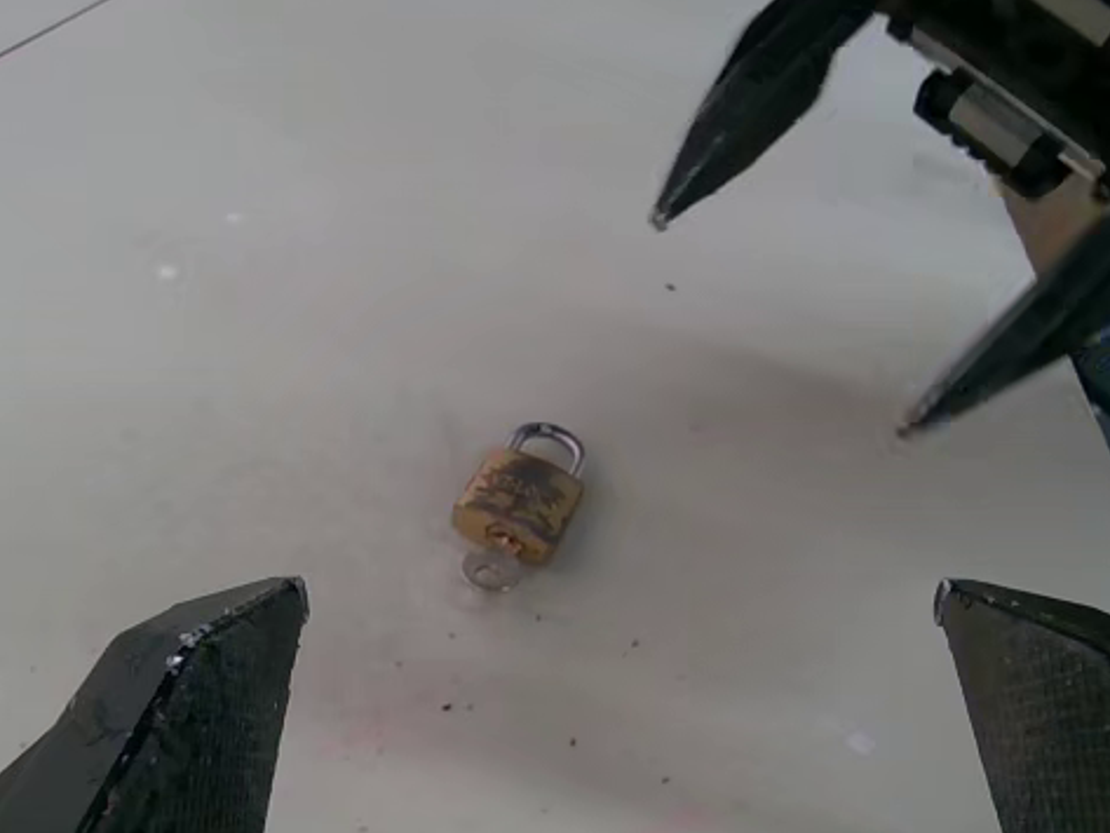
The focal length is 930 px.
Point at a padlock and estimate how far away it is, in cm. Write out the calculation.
Location: (517, 498)
Edges: (470, 482), (565, 529)
Size in pixels = √((565 - 470)² + (529 - 482)²) = 106 px
True size ≈ 2.3 cm
Depth = focal length · true size / size in pixels = 930 · 2.3 / 106 = 20.2 cm
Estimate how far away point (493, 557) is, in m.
0.197
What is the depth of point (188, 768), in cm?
7.2
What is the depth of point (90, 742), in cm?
6.5
